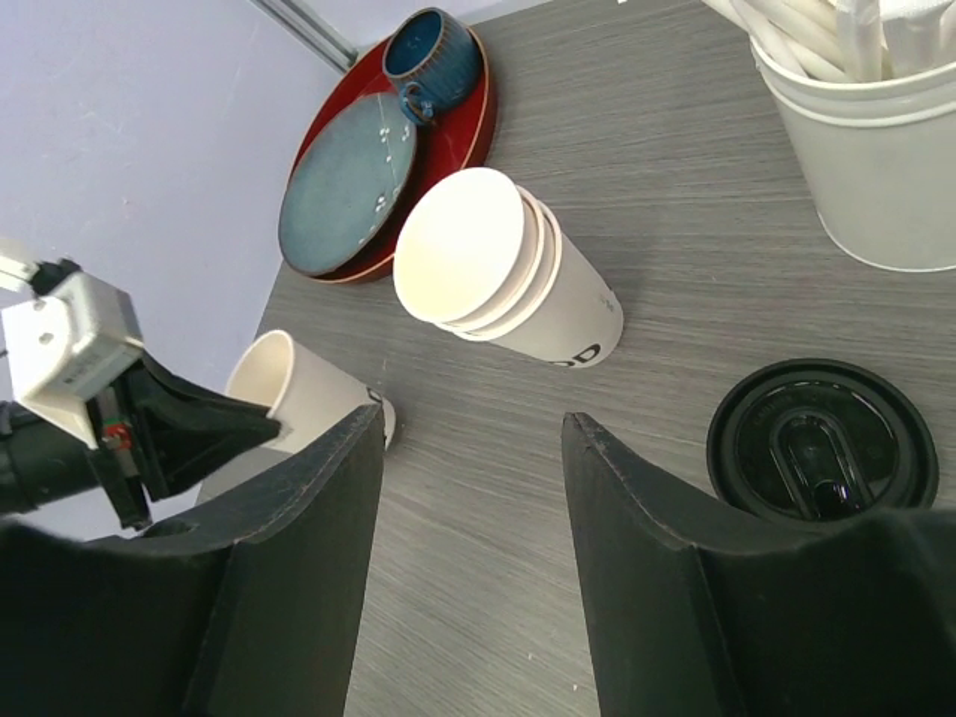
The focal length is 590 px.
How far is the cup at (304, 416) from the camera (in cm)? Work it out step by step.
Real size ~ 7.1 cm
Edges: (282, 450), (337, 367)
Size in pixels = sqrt((337 - 282)**2 + (450 - 367)**2) = 100 px
Distance from the camera = focal length * real size / size in pixels = 590 * 7.1 / 100 = 41.9 cm
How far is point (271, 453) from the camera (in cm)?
60.7
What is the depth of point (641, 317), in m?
0.39
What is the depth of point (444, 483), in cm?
45.2
